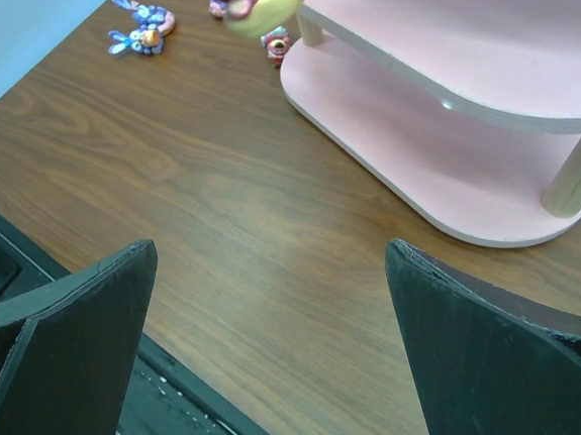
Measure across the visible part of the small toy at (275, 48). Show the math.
Real size: about 3.6 cm
Edges: (267, 54), (289, 40)
Size in the image = sqrt((289 - 267)^2 + (54 - 40)^2) = 26 px
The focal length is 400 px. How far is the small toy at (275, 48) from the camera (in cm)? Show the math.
Distance = focal length * real size / size in the image = 400 * 3.6 / 26 = 55.4 cm
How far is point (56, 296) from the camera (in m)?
0.089
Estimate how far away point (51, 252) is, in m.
0.507
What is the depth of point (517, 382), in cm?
6.8
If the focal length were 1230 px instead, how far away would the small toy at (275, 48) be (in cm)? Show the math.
Distance = focal length * real size / size in the image = 1230 * 3.6 / 26 = 170.3 cm
